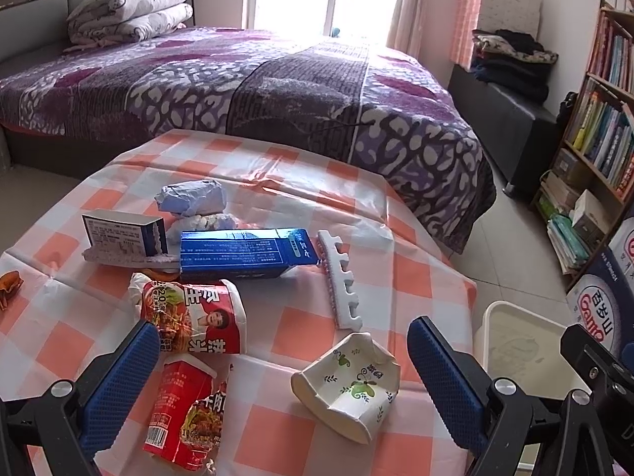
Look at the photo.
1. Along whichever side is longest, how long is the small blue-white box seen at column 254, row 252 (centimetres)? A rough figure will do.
14 centimetres
